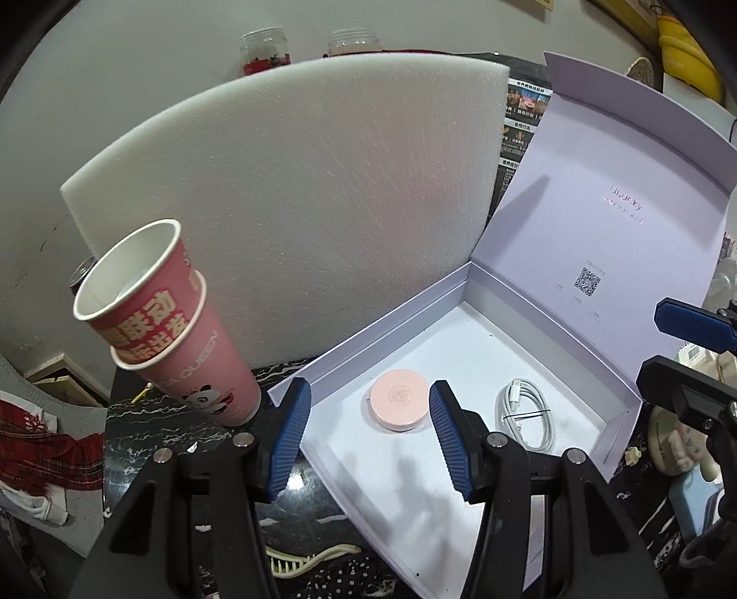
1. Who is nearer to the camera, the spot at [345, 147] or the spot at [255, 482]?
The spot at [255, 482]
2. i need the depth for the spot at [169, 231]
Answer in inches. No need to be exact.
6 in
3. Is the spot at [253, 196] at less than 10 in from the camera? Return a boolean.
True
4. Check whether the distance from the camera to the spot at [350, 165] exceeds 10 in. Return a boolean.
False
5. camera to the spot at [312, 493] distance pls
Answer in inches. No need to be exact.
7 in
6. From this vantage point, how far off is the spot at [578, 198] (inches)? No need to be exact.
7 in
